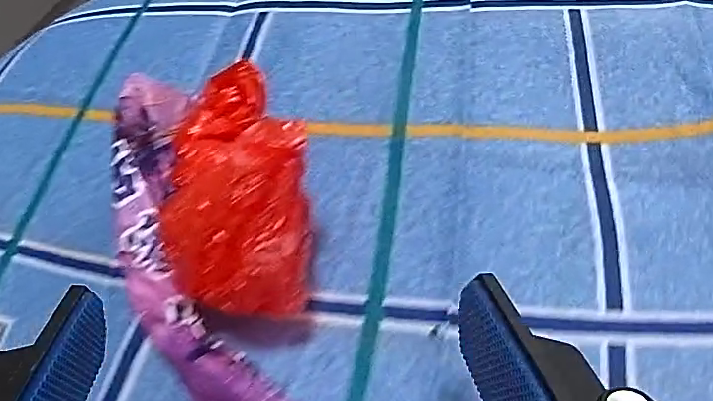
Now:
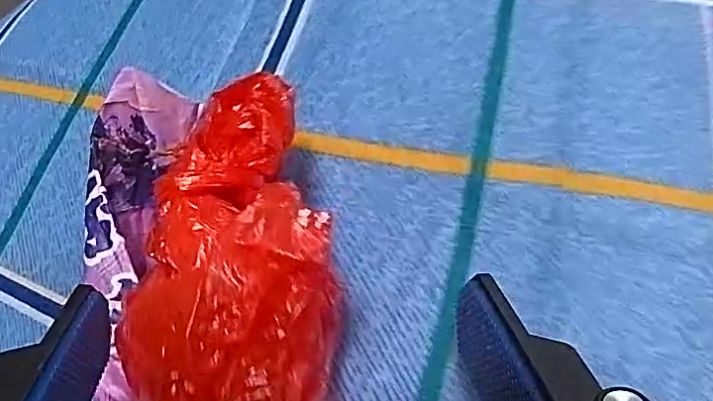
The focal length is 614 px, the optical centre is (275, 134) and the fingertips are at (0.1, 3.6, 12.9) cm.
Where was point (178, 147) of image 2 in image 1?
[179, 125]
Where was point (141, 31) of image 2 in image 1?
[128, 61]
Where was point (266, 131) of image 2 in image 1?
[251, 96]
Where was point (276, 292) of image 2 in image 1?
[275, 173]
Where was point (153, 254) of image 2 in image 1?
[176, 182]
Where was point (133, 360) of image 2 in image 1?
[172, 240]
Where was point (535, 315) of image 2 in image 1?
[450, 218]
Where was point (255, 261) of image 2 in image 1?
[260, 152]
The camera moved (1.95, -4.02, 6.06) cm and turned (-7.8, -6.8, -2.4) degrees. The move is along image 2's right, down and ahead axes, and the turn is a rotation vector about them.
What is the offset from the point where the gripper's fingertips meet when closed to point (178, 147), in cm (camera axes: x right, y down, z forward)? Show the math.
Match in image 1: (179, 125)
Lens distortion: small
Corrected for the turn = (179, 125) rotated by (7.8, 6.8, 2.4) degrees = (254, 39)
Shift in y = 39 − 147 = -108 px
Pixels from centre = 39 − 134 = -95 px
Depth = (focal length × move down − pixels from centre × move ahead) / shift = (614 × (-4.02) − (-95) × 6.06) / (-108) = (-2468.28 − (-575.7)) / (-108) = -1892.58 / (-108) = 17.5 cm
Right of the camera = (x − centre x) × depth / focal length = (178 − 275) × 17.5 / 614 = -2.8 cm
Down from the camera = (y − centre y) × depth / focal length = (147 − 134) × 17.5 / 614 = 0.4 cm
Offset = (right, down, depth) − fingertips = (-2.8, 0.4, 17.5) − (0.1, 3.6, 12.9) = (-2.9, -3.2, 4.6) cm
Is that point where the fingertips would close? no
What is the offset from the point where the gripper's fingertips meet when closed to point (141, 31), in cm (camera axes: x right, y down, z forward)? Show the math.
Match in image 1: (128, 61)
Lens distortion: small
Corrected for the turn = (128, 61) rotated by (7.8, 6.8, 2.4) degrees = (205, -28)
Shift in x = 205 − 141 = 64 px
Pixels from centre = 205 − 275 = -70 px
Depth = (focal length × move right − pixels from centre × move ahead) / shift = (614 × 1.95 − (-70) × 6.06) / 64 = (1197.3 − (-424.2)) / 64 = 1621.5 / 64 = 25.3 cm
Right of the camera ≈ -5.7 cm
Down from the camera ≈ -4.4 cm
Offset = (right, down, depth) − fingertips = (-5.7, -4.4, 25.3) − (0.1, 3.6, 12.9) = (-5.8, -8.0, 12.4) cm
Is that point where the fingertips would close? no
